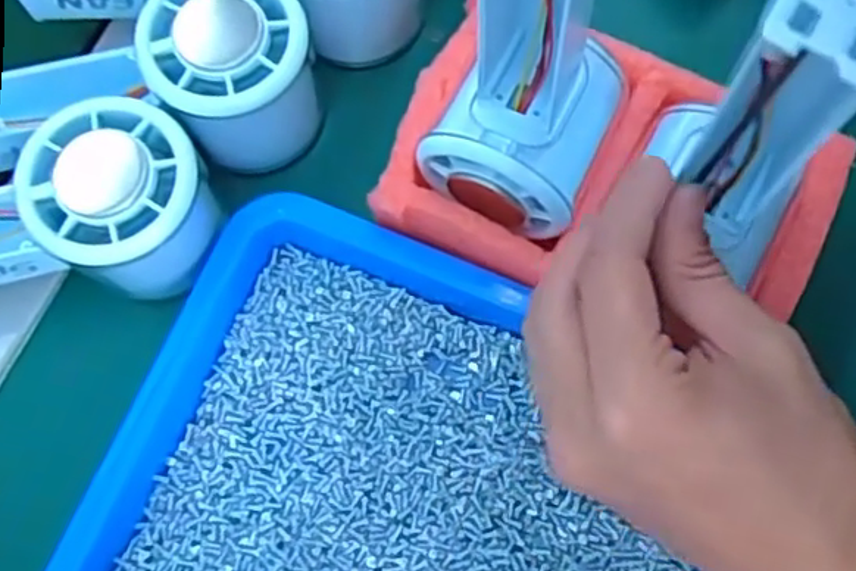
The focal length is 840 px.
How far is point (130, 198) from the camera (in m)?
0.27
